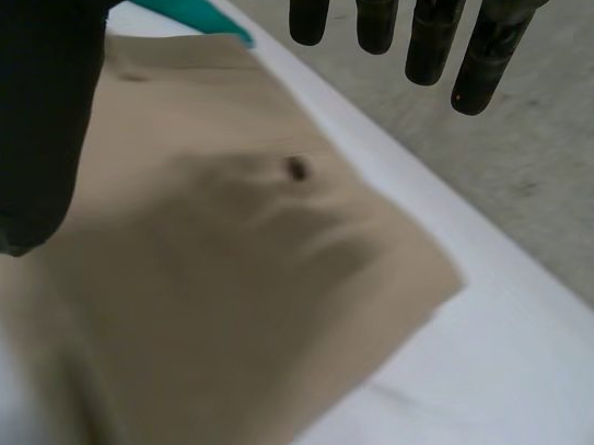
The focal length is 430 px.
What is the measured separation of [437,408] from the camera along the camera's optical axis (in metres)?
0.249

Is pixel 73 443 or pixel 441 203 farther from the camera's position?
pixel 441 203

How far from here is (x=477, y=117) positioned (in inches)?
25.72

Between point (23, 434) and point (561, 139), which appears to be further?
point (561, 139)

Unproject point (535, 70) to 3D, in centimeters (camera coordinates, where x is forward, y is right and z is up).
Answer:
(60.3, 33.6, 21.5)

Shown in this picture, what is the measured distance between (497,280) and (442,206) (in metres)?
0.136

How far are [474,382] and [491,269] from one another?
22.8cm

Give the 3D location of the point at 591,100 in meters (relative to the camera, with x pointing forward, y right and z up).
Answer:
(0.575, 0.395, 0.164)

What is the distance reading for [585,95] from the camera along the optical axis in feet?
1.896

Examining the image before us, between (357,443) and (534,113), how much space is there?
57.8 cm

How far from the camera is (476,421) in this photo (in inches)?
10.28

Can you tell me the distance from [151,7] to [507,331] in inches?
20.22

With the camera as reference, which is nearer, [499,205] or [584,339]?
[584,339]

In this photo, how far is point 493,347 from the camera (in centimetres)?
34.6

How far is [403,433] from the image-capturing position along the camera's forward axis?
220 mm

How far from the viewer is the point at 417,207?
503 mm

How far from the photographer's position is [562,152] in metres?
0.603
